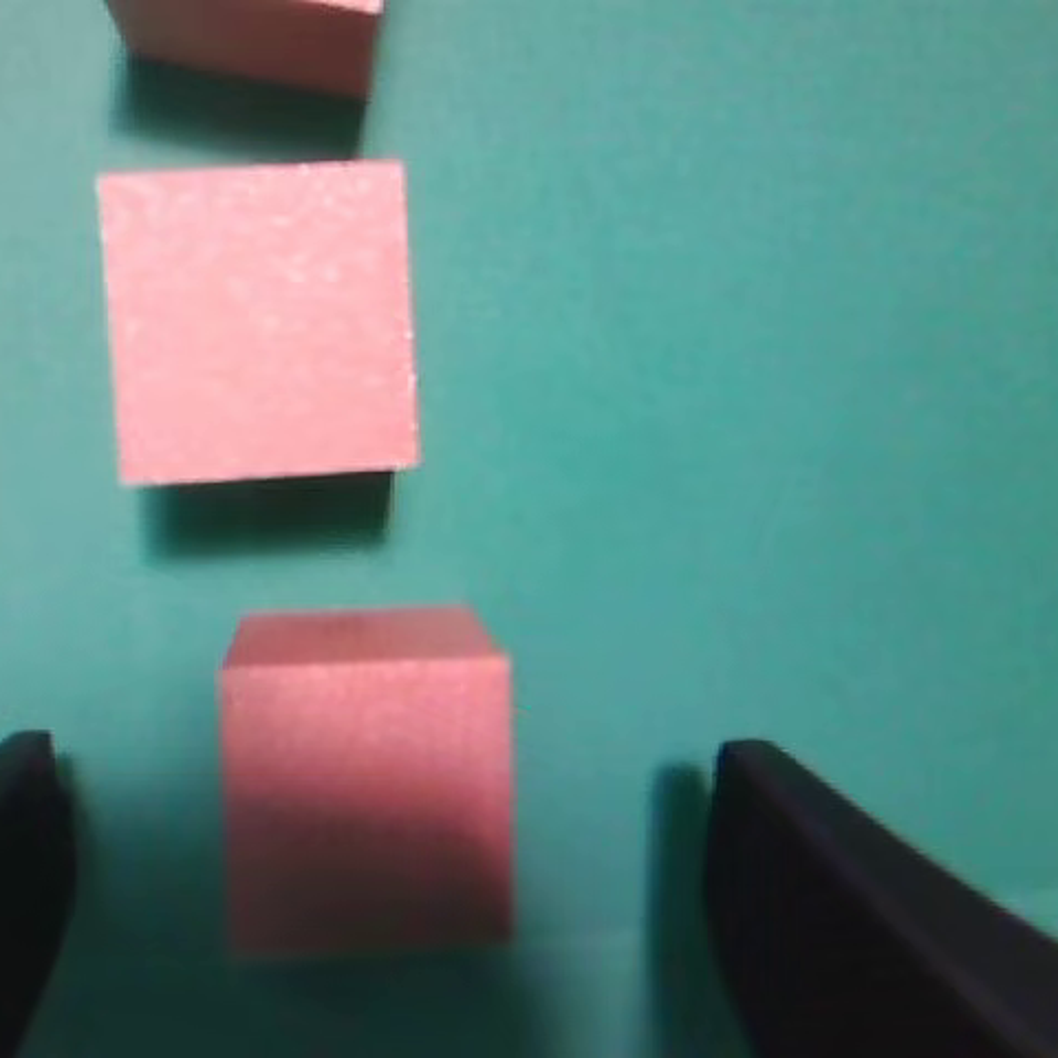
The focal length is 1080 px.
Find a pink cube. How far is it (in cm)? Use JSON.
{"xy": [369, 717], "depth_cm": 11.1}
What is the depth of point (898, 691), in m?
0.147
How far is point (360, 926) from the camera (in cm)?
11.2
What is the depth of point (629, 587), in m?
0.143
